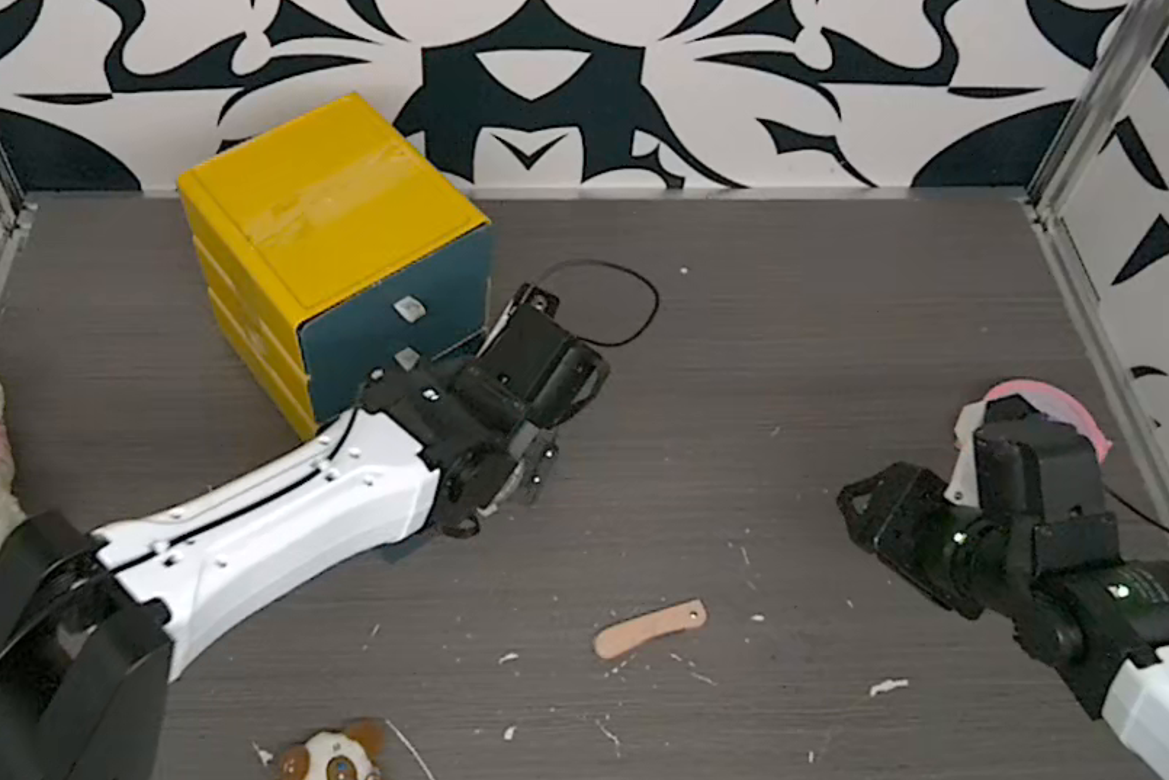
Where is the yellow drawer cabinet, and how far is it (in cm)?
(286, 234), 85.7 cm
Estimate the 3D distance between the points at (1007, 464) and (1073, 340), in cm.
58.2
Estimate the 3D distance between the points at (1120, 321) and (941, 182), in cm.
23.7
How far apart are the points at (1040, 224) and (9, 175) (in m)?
1.162
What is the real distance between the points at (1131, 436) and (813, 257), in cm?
35.5
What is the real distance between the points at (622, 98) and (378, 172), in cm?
35.3
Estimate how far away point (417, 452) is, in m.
0.590
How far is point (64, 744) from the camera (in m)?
0.445
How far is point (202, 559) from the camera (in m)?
0.493
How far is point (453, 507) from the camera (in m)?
0.620
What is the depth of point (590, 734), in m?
0.865
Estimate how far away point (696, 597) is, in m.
0.924
